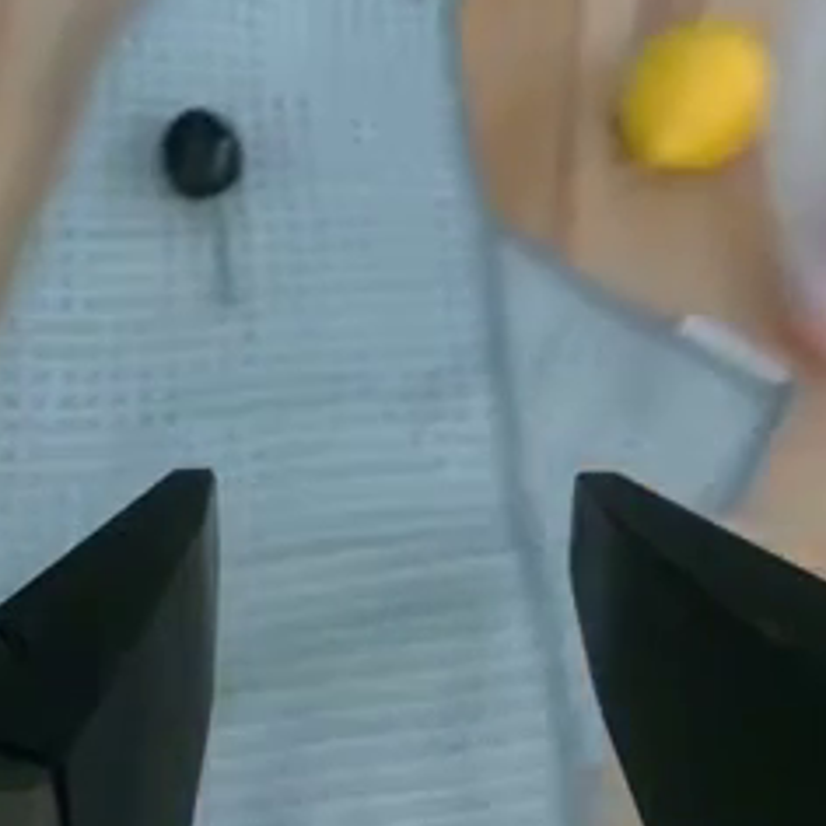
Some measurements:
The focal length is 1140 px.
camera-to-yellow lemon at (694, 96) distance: 33 cm.
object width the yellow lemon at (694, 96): 4 cm.
